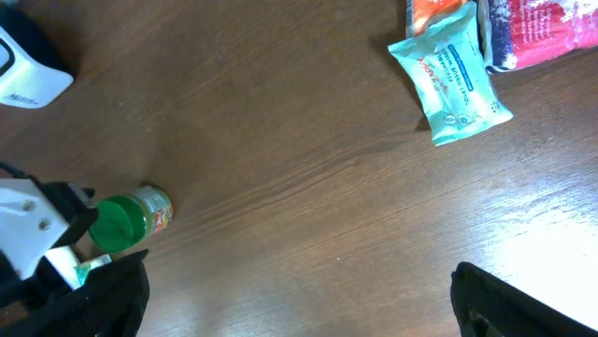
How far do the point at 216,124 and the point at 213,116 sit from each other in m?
0.011

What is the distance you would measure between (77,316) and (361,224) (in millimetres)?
338

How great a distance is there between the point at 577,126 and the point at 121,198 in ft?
1.676

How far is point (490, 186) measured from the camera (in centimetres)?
33.9

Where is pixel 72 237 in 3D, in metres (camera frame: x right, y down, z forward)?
(-0.186, 0.058, 0.250)

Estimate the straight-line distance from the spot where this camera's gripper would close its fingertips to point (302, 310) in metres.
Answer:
0.357

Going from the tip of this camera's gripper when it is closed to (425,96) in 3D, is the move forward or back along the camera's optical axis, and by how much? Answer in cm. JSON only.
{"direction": "forward", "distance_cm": 21.3}

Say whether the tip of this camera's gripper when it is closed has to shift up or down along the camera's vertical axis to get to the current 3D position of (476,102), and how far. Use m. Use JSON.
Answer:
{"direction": "up", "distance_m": 0.097}

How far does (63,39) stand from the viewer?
1.392ft

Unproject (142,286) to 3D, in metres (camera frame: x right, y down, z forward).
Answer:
(-0.048, 0.037, 0.094)

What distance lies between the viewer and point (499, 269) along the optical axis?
35.1 cm

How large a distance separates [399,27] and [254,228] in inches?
11.84

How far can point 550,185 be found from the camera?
0.326 m

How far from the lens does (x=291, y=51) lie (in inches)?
14.18

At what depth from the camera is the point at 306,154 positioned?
37.7cm

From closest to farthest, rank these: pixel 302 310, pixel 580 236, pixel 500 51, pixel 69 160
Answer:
pixel 500 51
pixel 580 236
pixel 302 310
pixel 69 160

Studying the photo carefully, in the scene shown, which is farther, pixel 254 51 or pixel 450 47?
pixel 254 51

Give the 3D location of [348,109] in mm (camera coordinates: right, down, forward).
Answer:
(62, -68, 358)

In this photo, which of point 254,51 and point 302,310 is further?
point 302,310

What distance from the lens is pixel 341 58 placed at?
0.350m

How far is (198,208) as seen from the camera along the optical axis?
0.422 metres

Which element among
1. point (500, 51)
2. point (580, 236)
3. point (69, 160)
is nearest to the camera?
point (500, 51)

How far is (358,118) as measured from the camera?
0.357 metres

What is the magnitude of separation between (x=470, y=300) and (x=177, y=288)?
1.499 feet

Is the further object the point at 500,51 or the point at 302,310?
the point at 302,310

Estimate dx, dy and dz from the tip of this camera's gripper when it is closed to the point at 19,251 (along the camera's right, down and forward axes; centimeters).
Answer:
(-21.0, 2.9, 13.3)

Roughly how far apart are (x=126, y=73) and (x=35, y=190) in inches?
9.23
